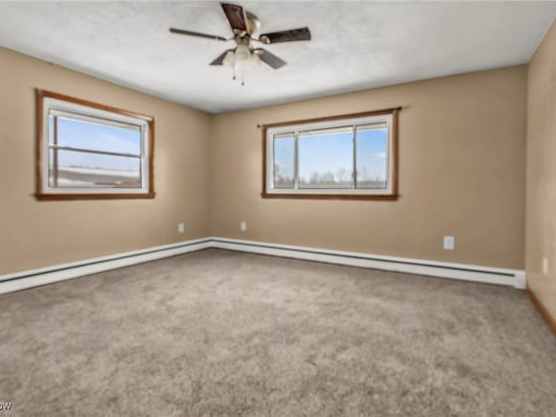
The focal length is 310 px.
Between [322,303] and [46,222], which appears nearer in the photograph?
[322,303]

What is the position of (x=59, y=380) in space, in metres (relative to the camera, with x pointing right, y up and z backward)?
(-1.09, -0.85, -1.50)

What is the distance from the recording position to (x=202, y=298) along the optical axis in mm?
2737

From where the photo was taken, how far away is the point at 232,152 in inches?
201

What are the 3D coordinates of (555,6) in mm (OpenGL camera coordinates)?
(1963, 1432, -2233)

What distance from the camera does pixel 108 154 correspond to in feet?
12.4

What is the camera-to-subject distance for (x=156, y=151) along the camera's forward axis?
4.34m

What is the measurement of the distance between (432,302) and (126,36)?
3.54 metres

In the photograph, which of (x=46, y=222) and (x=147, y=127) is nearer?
(x=46, y=222)

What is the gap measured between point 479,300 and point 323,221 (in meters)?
2.04

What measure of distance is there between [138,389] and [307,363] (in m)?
0.87

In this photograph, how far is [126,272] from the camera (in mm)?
3596

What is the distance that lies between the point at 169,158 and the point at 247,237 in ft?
5.62

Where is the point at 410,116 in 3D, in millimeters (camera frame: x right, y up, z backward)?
(1591, 1102, -3747)

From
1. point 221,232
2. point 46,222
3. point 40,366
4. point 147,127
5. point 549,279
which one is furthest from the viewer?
point 221,232

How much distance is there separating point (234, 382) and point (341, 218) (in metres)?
3.00

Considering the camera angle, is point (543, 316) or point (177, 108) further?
point (177, 108)

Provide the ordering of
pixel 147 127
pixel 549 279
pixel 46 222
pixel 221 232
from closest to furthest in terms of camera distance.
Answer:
pixel 549 279 < pixel 46 222 < pixel 147 127 < pixel 221 232

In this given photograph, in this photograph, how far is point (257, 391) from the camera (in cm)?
146

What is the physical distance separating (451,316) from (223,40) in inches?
109

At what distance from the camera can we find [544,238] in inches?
99.3

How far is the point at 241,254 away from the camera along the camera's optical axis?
4.73 metres

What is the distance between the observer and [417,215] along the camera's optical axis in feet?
12.2
